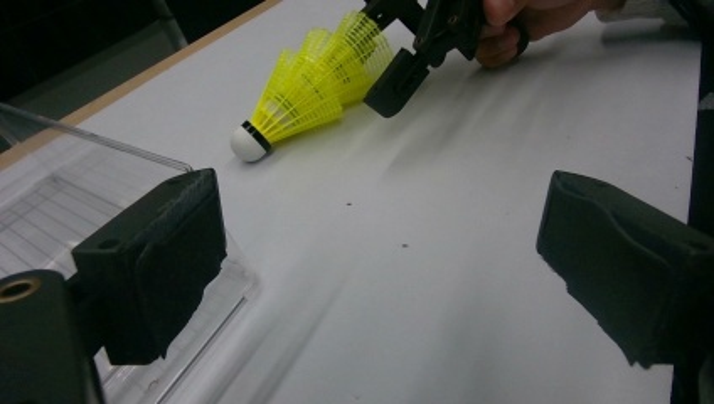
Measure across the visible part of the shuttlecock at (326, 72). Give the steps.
Actual size ≈ 13.9 cm
Edges: (231, 144), (379, 33)
Size in pixels = √((379 - 231)² + (144 - 33)²) = 185 px
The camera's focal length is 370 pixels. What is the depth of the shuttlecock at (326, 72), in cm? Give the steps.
Depth = focal length × actual size / size in pixels = 370 × 13.9 / 185 = 27.8 cm
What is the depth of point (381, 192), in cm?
22.9
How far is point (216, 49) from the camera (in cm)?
46.3
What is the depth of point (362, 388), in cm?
15.1
